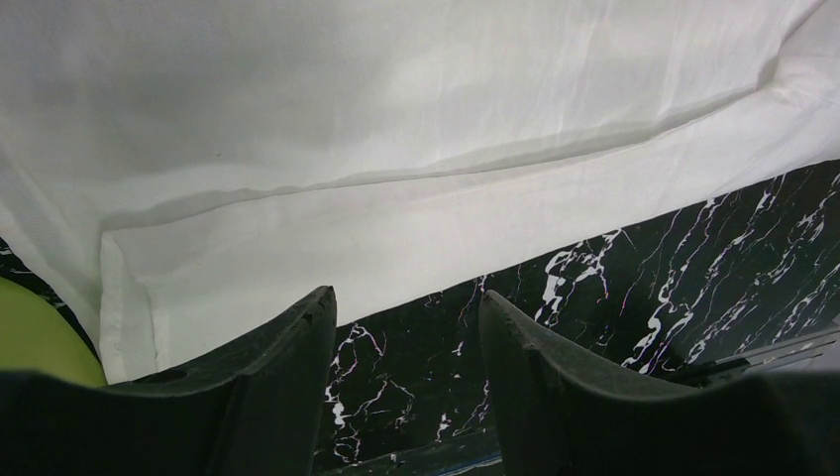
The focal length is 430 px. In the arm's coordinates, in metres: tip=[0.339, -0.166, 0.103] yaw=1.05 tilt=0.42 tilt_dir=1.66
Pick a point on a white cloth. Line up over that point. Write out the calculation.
White cloth: pixel (476, 129)
Spot straight below the gripper: (349, 182)
Error right in the picture ≈ 0.067 m
Error up in the picture ≈ 0.020 m
Picture right, in the arm's axes = (cos(yaw), sin(yaw)) = (cos(1.05), sin(1.05)) = (0.498, 0.867)
Picture up, in the arm's axes = (-sin(yaw), cos(yaw)) = (-0.867, 0.498)
Move = error right * picture right + error up * picture up = 0.067 * (0.498, 0.867) + 0.020 * (-0.867, 0.498) = (0.016, 0.068) m
Goal = tip + move = (0.339, -0.166) + (0.016, 0.068) = (0.355, -0.098) m
Distance to move = sqrt(0.016^2 + 0.068^2) = 0.070 m
Lined up already (within 0.02 m)? 0.070 >= 0.02, so no
